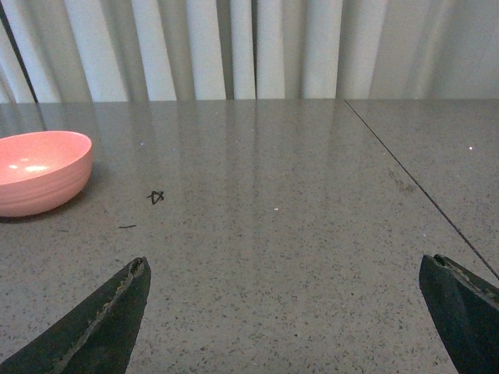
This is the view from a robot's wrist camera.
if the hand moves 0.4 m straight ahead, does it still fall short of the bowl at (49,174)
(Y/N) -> N.
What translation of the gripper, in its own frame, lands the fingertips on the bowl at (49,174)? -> Move 191 mm to the left, 71 mm down and 194 mm forward.
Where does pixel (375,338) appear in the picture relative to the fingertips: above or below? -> Pixel (375,338) appears below the fingertips in the picture.
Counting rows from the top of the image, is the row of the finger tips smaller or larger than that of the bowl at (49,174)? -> The row number is larger for the finger tips.
